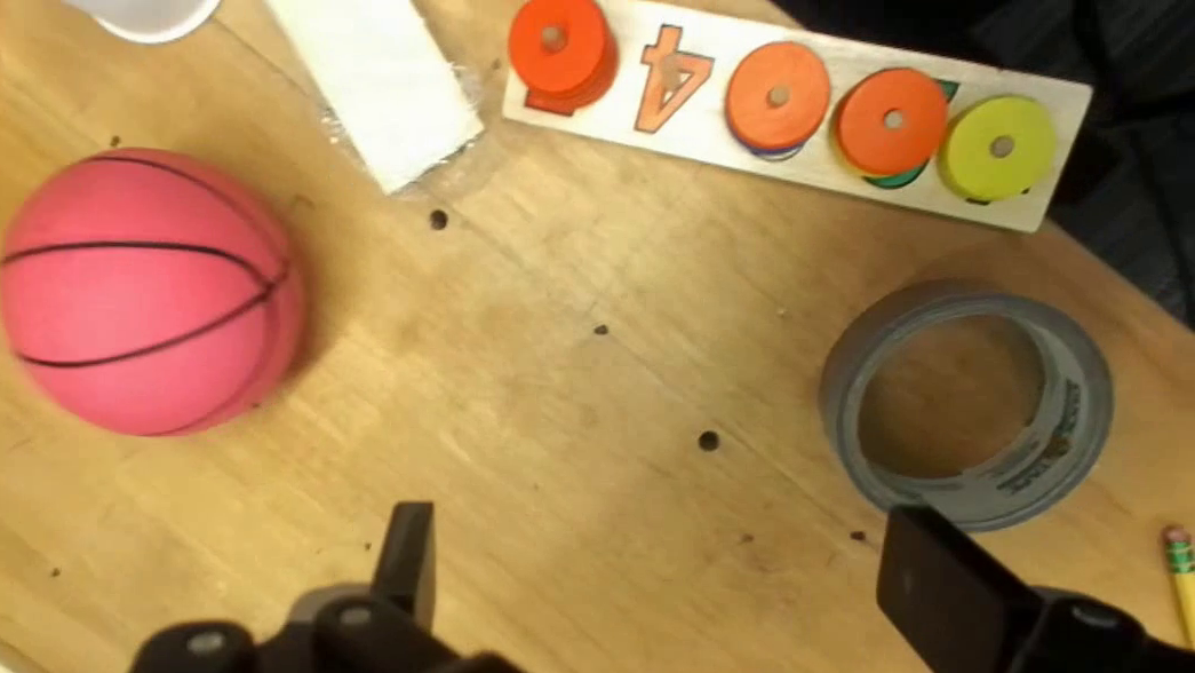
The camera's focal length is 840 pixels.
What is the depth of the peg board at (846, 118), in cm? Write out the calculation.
Actual span ≈ 20.4 cm
Edges: (524, 57), (1066, 160)
Span in pixels = sqrt((1066 - 524)^2 + (160 - 57)^2) = 552 px
Depth = focal length * actual span / span in pixels = 840 * 20.4 / 552 = 31.0 cm
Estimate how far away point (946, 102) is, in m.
0.30
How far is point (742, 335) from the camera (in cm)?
36.5
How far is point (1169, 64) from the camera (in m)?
1.02
